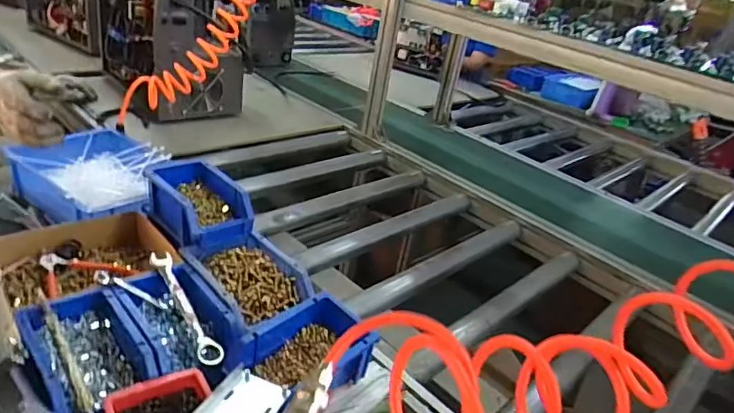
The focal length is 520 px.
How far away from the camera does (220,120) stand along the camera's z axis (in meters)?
1.472

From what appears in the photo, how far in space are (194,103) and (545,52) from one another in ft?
2.959

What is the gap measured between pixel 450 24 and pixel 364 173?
49.8 cm

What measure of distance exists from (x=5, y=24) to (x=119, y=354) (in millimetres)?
1895

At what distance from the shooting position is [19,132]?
0.684 metres

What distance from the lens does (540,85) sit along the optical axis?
7.895ft

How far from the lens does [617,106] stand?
221.2 cm

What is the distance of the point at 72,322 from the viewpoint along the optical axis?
0.618 metres

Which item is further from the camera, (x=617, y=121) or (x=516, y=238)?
(x=617, y=121)

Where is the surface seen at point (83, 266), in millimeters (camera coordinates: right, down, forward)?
(-408, 87, 743)

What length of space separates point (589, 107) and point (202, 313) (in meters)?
2.104

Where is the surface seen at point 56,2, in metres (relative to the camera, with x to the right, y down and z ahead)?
(-1.094, -0.719, 1.825)

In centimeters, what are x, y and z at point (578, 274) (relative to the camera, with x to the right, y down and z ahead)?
(47.7, 15.3, 116.6)

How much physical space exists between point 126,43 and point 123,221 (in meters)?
0.923

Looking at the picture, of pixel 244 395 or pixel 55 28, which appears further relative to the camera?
pixel 55 28

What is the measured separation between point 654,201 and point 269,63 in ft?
4.852

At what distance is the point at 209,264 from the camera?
720 millimetres

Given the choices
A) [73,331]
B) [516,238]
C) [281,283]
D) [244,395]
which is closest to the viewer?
[244,395]

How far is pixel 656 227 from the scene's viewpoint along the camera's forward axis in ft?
4.711

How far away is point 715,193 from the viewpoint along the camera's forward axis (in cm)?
203.0

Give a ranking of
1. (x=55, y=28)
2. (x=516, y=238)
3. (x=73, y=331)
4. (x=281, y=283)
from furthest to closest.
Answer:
(x=55, y=28)
(x=516, y=238)
(x=281, y=283)
(x=73, y=331)

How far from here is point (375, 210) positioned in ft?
6.095
